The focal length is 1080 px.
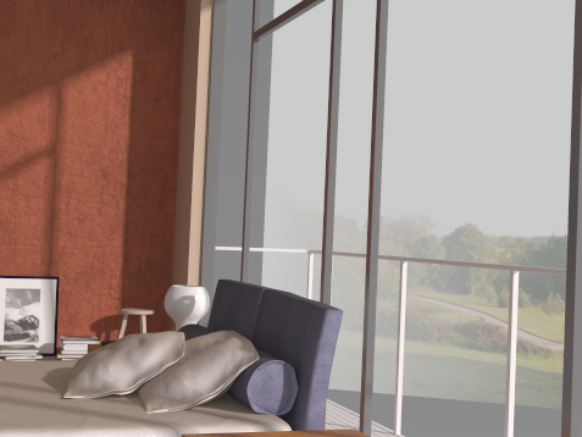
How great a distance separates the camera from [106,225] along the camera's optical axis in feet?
26.3

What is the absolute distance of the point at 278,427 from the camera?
11.7 feet

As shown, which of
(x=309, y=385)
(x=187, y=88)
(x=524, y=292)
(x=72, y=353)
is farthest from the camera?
(x=524, y=292)

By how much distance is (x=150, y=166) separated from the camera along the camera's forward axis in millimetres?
8114

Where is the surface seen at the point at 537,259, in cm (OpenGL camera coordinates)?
(540, -90, -2340)

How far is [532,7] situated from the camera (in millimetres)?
23604

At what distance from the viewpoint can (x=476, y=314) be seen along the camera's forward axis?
78.4 feet

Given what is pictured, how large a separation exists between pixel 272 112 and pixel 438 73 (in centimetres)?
419

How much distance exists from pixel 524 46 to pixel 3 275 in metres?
17.9

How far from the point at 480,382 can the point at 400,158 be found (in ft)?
17.7

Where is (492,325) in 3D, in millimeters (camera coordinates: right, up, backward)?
(4463, -2374, -23765)

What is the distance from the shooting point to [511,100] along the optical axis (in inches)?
934

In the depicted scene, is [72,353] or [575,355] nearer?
[575,355]

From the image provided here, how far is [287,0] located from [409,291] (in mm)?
7550

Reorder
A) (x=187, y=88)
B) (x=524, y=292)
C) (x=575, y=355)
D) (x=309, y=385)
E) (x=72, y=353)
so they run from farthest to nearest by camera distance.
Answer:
(x=524, y=292), (x=187, y=88), (x=72, y=353), (x=309, y=385), (x=575, y=355)

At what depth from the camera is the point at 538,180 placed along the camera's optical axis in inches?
923

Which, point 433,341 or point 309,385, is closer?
point 309,385

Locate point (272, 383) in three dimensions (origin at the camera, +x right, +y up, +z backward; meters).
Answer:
(-0.06, -0.56, -3.72)

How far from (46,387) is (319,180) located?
21391 mm

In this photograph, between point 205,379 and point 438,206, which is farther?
point 438,206

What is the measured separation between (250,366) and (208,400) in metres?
0.20

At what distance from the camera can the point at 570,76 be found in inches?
915

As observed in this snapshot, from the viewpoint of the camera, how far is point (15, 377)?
4477 mm
